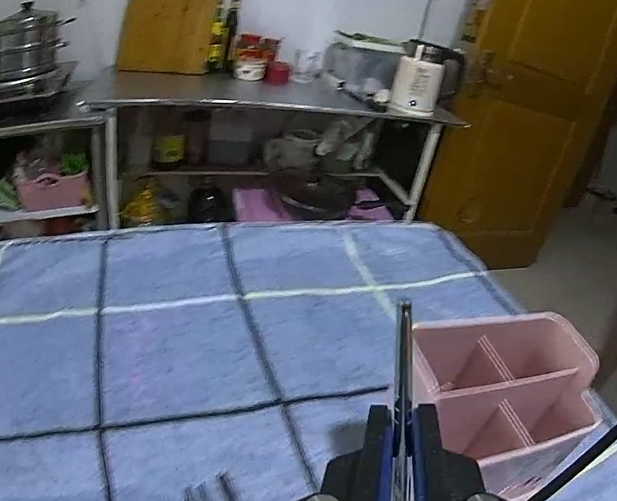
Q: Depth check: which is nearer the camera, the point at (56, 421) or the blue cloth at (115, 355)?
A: The point at (56, 421)
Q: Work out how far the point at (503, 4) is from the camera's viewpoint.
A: 1.264m
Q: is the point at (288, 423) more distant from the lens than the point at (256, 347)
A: No
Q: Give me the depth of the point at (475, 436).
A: 0.293m
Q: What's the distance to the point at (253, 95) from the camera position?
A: 1.247m
